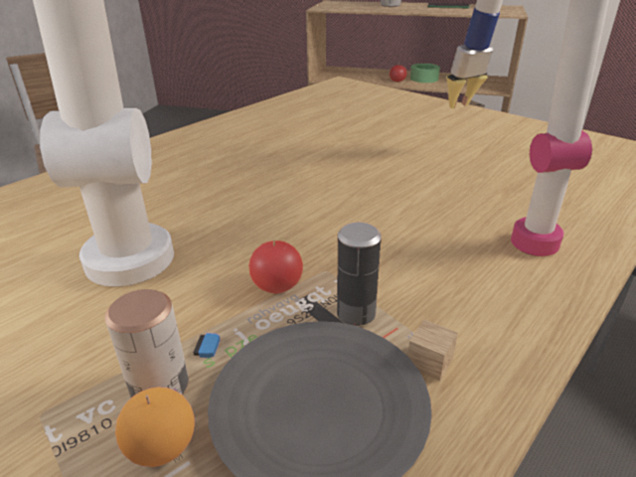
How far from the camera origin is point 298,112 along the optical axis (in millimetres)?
1375

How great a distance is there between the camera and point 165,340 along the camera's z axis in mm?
505

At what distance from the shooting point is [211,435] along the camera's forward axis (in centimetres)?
49.4

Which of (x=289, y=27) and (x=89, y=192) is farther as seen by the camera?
(x=289, y=27)

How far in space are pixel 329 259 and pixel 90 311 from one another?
0.354 metres

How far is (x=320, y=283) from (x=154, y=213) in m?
0.374

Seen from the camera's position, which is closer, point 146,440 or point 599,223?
point 146,440

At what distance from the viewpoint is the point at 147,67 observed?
4.041m

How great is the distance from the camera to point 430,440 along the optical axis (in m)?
0.509

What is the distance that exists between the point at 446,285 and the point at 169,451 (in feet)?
1.440

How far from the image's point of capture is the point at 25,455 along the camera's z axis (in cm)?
50.0

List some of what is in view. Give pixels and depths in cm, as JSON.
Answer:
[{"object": "plate", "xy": [319, 405], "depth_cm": 54.1}, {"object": "can", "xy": [358, 272], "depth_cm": 59.8}]

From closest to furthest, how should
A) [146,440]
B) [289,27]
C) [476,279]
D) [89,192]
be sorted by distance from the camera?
[146,440], [89,192], [476,279], [289,27]

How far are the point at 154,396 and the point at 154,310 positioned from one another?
83 mm

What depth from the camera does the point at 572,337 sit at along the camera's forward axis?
2.070ft

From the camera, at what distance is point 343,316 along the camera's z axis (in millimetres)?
647

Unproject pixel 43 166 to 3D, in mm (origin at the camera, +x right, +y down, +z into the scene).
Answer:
(-1169, -307, 2095)

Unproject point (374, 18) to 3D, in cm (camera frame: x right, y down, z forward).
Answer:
(39.1, -153.1, 342.6)
